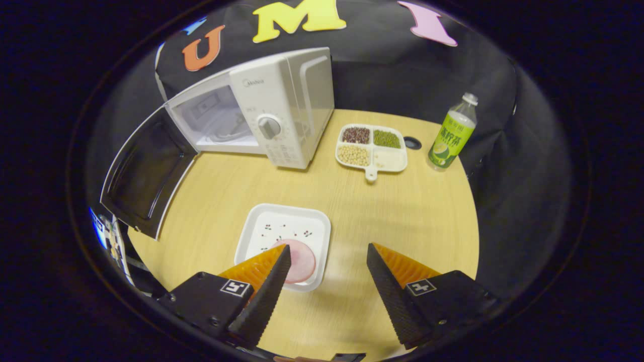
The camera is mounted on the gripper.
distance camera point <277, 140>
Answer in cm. 23.3
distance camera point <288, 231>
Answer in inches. 9.4
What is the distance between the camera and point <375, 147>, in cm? 31.5
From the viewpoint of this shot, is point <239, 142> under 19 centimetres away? no
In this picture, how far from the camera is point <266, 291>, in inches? 2.9
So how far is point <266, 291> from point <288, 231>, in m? 0.167
